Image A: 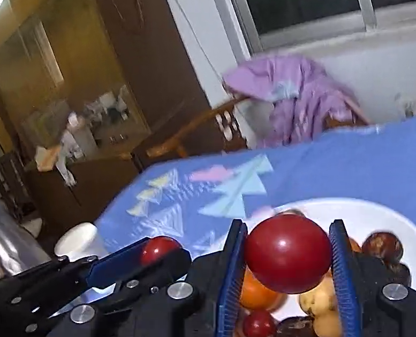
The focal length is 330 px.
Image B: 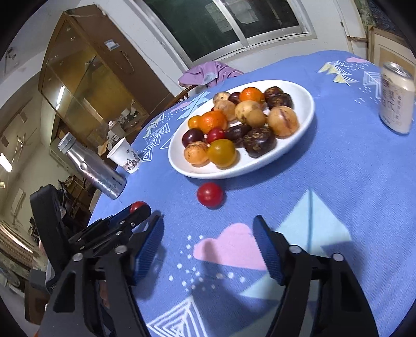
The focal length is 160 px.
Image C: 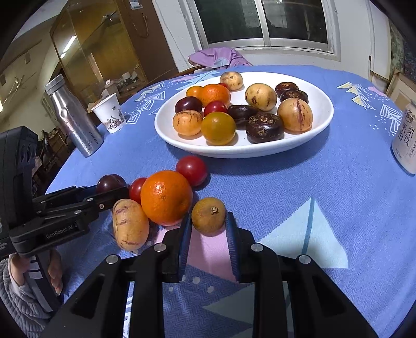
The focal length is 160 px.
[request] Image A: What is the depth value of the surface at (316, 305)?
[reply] The surface at (316, 305) is at a depth of 0.8 feet.
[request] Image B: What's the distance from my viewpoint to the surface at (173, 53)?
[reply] From where the picture was taken, the surface at (173, 53) is about 3.5 feet away.
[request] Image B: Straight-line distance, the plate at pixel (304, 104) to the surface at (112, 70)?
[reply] In the real scene, the plate at pixel (304, 104) and the surface at (112, 70) are separated by 4.0 feet, point to point.
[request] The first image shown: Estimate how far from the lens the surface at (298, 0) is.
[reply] Looking through the camera, the surface at (298, 0) is about 4.1 feet away.
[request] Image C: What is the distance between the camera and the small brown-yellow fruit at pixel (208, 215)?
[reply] From where the picture was taken, the small brown-yellow fruit at pixel (208, 215) is about 0.4 feet away.
